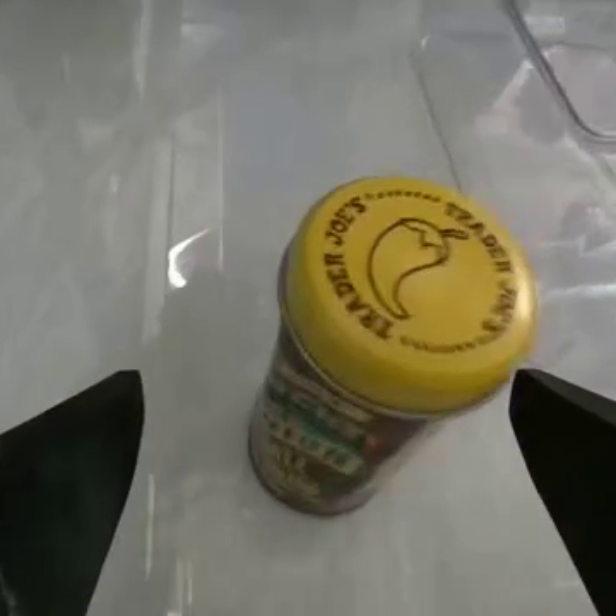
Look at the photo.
Question: In the gripper frame, what is the left/right and up/down move toward the yellow-lidded spice jar at (402,334) in inches?
Answer: Right by 0.4 inches / up by 0.7 inches.

